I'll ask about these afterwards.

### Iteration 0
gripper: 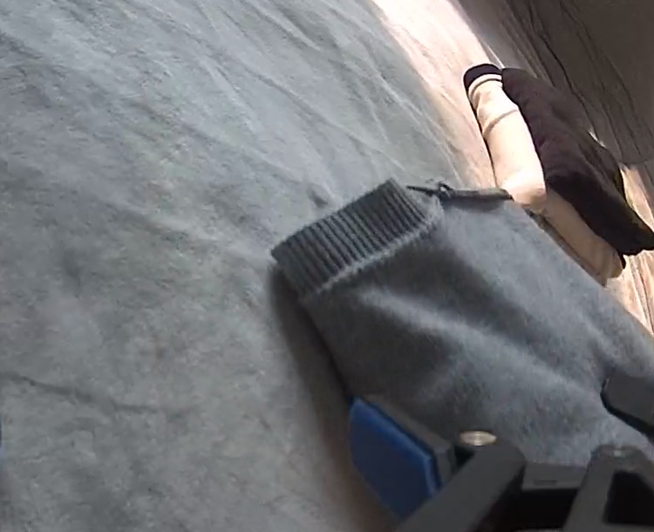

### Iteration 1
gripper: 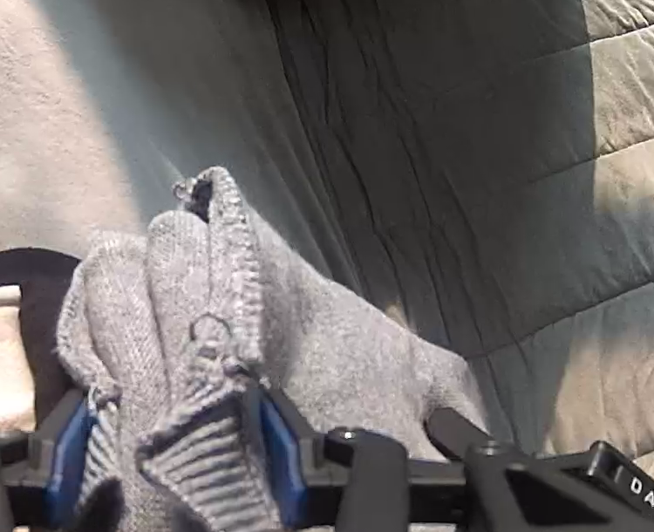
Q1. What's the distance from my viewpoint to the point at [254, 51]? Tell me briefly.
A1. Maybe 63.5 centimetres.

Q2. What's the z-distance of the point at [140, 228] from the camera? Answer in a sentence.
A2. It's roughly 31.9 centimetres from the lens.

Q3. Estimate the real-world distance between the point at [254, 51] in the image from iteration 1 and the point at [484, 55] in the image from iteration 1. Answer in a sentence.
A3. I'd say 26.2 centimetres.

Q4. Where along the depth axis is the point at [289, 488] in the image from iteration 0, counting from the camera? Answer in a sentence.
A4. The point at [289, 488] in the image from iteration 0 sits about 20.5 centimetres away.

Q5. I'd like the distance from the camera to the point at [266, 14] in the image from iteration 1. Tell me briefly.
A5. About 74.1 centimetres.

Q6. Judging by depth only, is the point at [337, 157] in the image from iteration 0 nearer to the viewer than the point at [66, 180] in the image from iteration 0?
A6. no

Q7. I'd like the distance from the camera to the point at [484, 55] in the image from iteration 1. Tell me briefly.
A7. Somewhere near 69.7 centimetres.

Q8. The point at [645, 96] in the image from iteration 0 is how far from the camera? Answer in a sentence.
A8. I'd estimate 91.7 centimetres.

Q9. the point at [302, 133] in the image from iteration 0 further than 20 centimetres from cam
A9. yes

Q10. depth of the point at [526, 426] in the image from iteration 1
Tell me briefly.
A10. 53.2 centimetres.

